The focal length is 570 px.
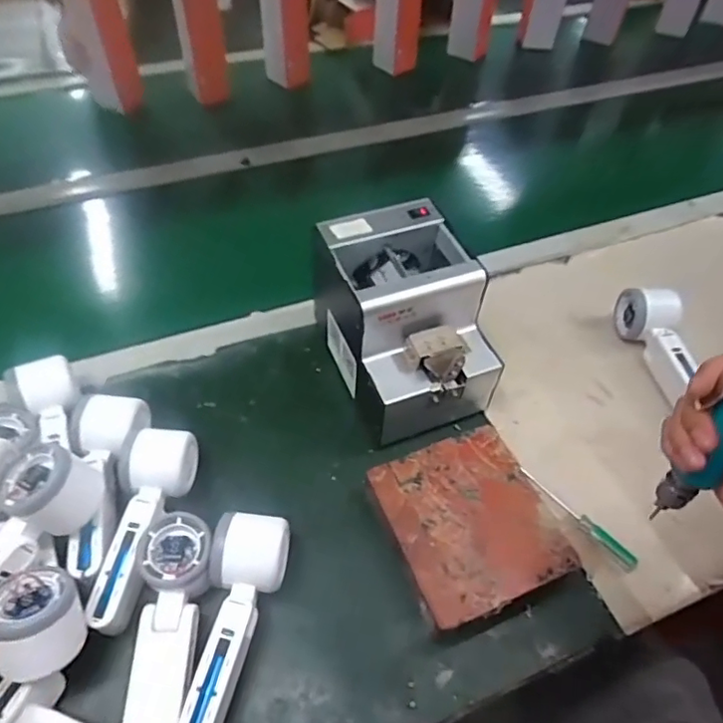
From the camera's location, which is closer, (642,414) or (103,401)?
(103,401)

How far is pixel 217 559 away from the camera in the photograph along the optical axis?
17.35 inches

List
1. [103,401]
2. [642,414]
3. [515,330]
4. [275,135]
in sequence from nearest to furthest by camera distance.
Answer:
1. [103,401]
2. [642,414]
3. [515,330]
4. [275,135]

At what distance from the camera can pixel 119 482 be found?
506mm

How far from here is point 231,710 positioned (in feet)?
1.364

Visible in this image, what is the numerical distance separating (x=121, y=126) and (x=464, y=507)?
831 mm

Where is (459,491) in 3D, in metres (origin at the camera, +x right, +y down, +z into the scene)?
(0.085, 0.112, 0.490)

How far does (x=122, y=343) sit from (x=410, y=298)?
746 millimetres

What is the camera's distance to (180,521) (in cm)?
45.4

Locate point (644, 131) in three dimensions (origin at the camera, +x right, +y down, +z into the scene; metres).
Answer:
(0.602, -0.488, 1.207)

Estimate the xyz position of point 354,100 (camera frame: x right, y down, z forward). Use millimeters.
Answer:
(-16, -552, 1200)

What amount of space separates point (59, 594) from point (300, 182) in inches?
27.75

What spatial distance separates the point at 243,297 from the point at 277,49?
0.452 metres

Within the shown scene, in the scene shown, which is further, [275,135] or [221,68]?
[275,135]

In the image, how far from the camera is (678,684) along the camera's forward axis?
54.9 centimetres

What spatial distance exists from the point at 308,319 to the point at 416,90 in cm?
69.0

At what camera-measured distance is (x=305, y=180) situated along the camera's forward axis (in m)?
0.926

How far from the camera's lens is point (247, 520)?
0.463 m

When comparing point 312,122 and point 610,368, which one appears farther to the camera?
point 312,122

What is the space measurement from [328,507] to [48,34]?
3.402 ft

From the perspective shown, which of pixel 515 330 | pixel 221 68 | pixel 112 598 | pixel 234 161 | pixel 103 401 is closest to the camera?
pixel 112 598

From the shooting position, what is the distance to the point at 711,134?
1.288 metres

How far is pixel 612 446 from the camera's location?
0.562 m
